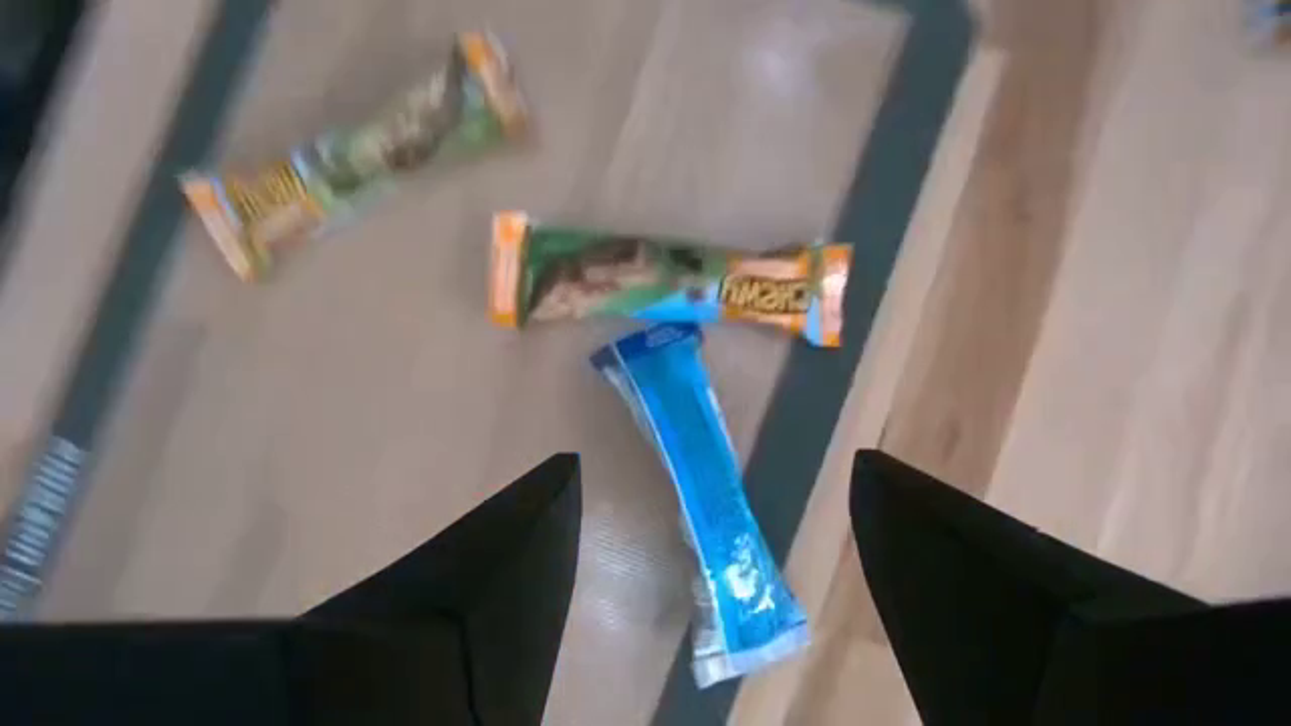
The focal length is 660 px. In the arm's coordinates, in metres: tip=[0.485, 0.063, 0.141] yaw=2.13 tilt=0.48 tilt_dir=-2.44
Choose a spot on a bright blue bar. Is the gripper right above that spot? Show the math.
Bright blue bar: at (705, 497)
Going straight down, the gripper lands at: (711, 458)
Gap right in the image: about -0.002 m
Gap up in the image: about -0.013 m
Image right, in the arm's axes = (cos(yaw), sin(yaw)) = (cos(2.13), sin(2.13)) = (-0.531, 0.848)
Image up, in the arm's axes = (-sin(yaw), cos(yaw)) = (-0.848, -0.531)
Move = gap right * image right + gap up * image up = -0.002 * (-0.531, 0.848) + (-0.013) * (-0.848, -0.531) = (0.012, 0.005) m
Goal = tip + move = (0.485, 0.063) + (0.012, 0.005) = (0.497, 0.068) m
Length of the move = sqrt(0.012^2 + 0.005^2) = 0.013 m
Lined up (within 0.02 m)? 0.013 < 0.02, so yes
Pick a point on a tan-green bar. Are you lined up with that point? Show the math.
Tan-green bar: at (666, 281)
Going straight down, the gripper lands at: (711, 458)
Gap right in the image: about -0.015 m
Gap up in the image: about 0.064 m
Image right, in the arm's axes = (cos(yaw), sin(yaw)) = (cos(2.13), sin(2.13)) = (-0.531, 0.848)
Image up, in the arm's axes = (-sin(yaw), cos(yaw)) = (-0.848, -0.531)
Move = gap right * image right + gap up * image up = -0.015 * (-0.531, 0.848) + 0.064 * (-0.848, -0.531) = (-0.046, -0.047) m
Goal = tip + move = (0.485, 0.063) + (-0.046, -0.047) = (0.439, 0.016) m
Length of the move = sqrt((-0.046)^2 + (-0.047)^2) = 0.066 m
Lined up (within 0.02 m)? 0.066 >= 0.02, so no
